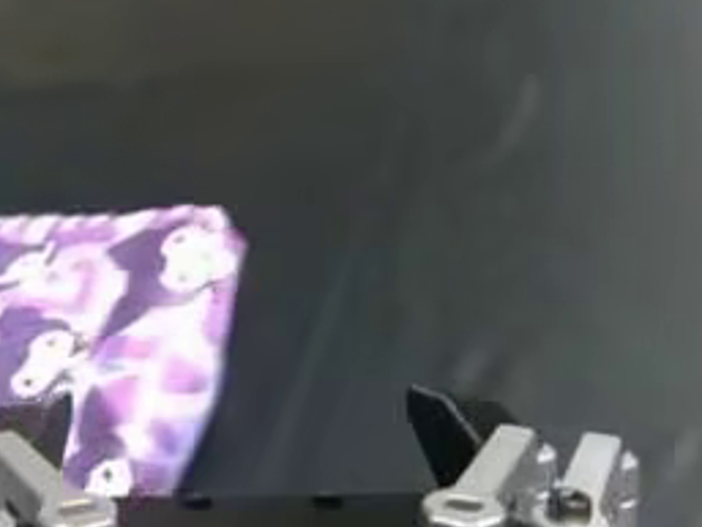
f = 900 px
* **closer to viewer the point at (678, 312) vs the point at (678, 126):** point at (678, 312)
* **d(the point at (697, 517), the point at (397, 443)) (cm):** 8.0
* **far object the point at (697, 517) vs the point at (299, 402):** point at (299, 402)
